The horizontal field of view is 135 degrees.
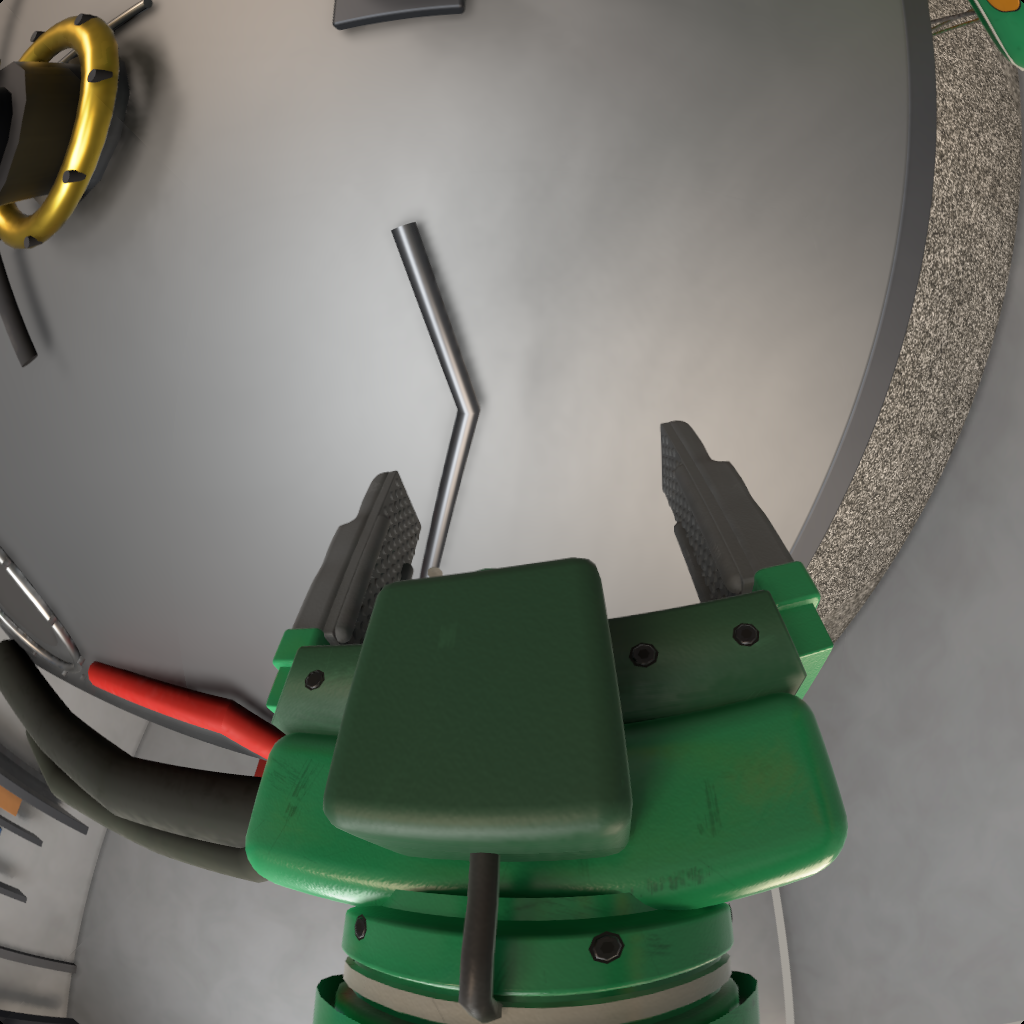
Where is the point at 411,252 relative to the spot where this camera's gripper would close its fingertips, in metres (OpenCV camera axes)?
(-0.066, -0.139, 0.061)

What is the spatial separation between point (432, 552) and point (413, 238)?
0.242 m

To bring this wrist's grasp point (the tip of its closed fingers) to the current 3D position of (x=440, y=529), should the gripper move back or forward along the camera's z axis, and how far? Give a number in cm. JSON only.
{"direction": "forward", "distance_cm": 18.7}

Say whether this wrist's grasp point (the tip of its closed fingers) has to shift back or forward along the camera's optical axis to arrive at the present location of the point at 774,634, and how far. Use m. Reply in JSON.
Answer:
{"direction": "back", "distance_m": 0.097}

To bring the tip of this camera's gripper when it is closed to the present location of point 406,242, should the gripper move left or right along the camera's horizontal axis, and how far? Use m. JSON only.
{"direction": "left", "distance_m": 0.069}

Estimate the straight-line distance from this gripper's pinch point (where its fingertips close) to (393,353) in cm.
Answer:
17.3

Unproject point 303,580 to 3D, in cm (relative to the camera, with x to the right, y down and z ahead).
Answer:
(-21.6, 7.1, 41.2)

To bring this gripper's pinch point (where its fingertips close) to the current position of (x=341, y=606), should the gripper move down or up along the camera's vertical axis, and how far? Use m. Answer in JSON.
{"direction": "down", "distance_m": 0.037}

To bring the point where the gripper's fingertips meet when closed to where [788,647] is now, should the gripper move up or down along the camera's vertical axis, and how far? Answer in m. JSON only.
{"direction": "down", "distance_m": 0.034}

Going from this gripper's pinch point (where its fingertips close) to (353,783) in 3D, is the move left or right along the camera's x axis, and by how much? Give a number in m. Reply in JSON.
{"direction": "left", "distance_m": 0.023}

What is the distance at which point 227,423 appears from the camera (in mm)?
303

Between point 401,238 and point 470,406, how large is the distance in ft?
0.388

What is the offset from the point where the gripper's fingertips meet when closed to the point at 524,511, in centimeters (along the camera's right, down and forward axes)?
(0.3, 1.2, 19.4)

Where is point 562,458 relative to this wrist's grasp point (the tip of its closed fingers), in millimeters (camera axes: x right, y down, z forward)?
(30, -27, 163)

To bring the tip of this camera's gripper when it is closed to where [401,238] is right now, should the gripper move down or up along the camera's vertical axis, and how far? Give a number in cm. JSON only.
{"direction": "up", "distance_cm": 14.7}

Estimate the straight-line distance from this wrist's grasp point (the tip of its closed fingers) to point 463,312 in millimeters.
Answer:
156

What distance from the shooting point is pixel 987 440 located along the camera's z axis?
35.48 inches

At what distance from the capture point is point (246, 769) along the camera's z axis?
6.959ft

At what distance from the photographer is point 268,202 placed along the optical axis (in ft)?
0.666
